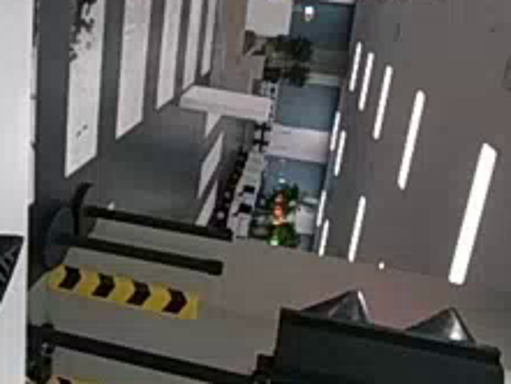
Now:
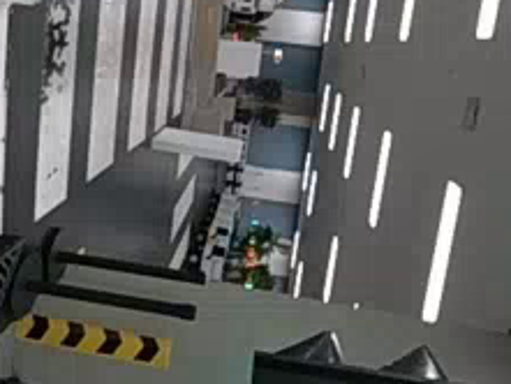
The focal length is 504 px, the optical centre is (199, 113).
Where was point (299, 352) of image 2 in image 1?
[325, 310]
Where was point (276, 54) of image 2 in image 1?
[307, 11]
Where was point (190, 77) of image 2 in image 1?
[219, 35]
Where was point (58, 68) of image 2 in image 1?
[87, 25]
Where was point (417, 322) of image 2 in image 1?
[444, 283]
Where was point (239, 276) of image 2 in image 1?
[265, 233]
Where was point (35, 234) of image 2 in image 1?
[66, 188]
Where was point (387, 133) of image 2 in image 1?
[420, 93]
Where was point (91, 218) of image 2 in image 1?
[120, 174]
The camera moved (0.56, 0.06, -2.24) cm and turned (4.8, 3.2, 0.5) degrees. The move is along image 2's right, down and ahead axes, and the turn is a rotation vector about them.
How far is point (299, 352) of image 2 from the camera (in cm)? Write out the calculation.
In image 1: (325, 310)
Lens distortion: small
Without the rotation = (325, 310) rotated by (-4.8, -3.2, -0.5) degrees = (301, 357)
Parallax in y = 357 - 352 = 5 px, too small to triangulate
Depth ~ 178.7 cm
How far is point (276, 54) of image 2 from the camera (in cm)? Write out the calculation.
In image 1: (307, 11)
Lens distortion: small
Without the rotation = (307, 11) rotated by (-4.8, -3.2, -0.5) degrees = (276, 54)
Parallax in x = 276 - 276 = 0 px, too small to triangulate
Depth ~ 1227.5 cm
